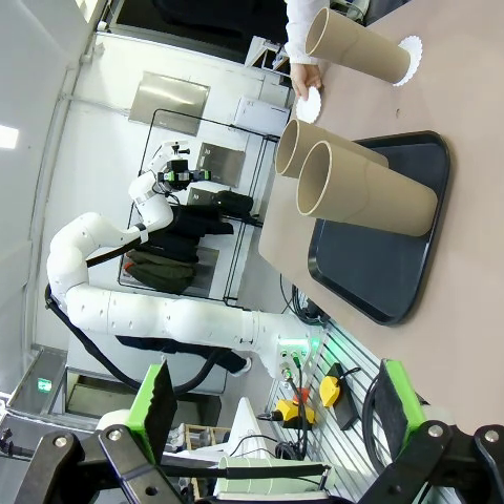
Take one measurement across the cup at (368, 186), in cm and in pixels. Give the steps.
Real span ≈ 7.3 cm
Edge pixels: (361, 225), (373, 162)
Span in pixels = √((373 - 361)² + (225 - 162)²) = 64 px
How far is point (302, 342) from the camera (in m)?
0.97
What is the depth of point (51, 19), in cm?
272.9
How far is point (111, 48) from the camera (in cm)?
381.1
